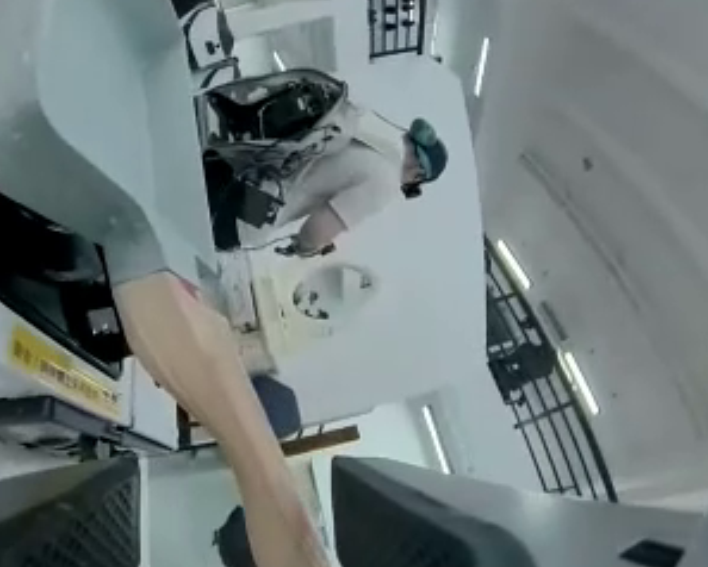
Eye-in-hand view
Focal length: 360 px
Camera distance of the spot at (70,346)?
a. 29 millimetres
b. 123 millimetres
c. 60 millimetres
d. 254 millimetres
b.
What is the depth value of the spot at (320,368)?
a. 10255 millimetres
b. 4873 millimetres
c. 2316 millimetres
c.
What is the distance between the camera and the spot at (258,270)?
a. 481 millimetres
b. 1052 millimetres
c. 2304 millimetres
c.
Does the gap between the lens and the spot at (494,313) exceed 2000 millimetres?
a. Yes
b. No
a.
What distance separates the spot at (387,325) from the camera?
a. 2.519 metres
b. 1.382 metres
a.
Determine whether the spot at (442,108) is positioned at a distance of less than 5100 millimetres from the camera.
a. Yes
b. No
a.
